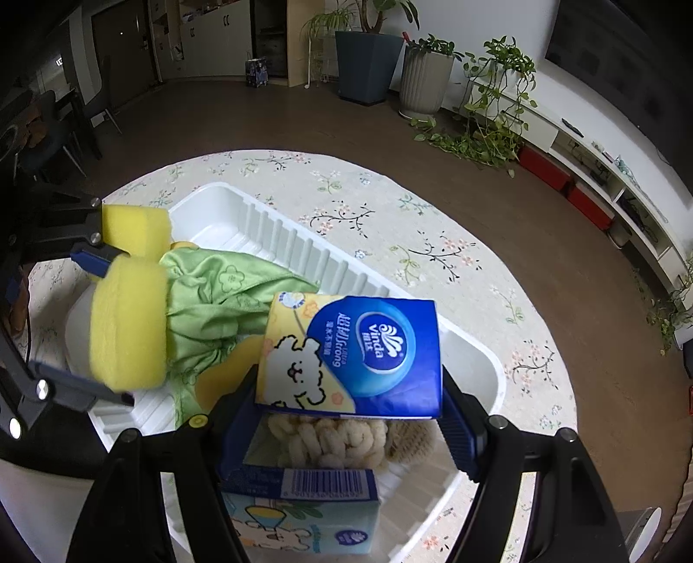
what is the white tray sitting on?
it's on a round table covered with a floral tablecloth.

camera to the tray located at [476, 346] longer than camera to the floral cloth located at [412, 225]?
No.

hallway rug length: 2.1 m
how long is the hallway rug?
2.1 m

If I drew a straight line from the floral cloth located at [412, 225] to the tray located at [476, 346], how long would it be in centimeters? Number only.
12.4

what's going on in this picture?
a black gripper holds a blue and yellow vinda tissue pack over a white tray of household items on a round table, with a living room in the background.

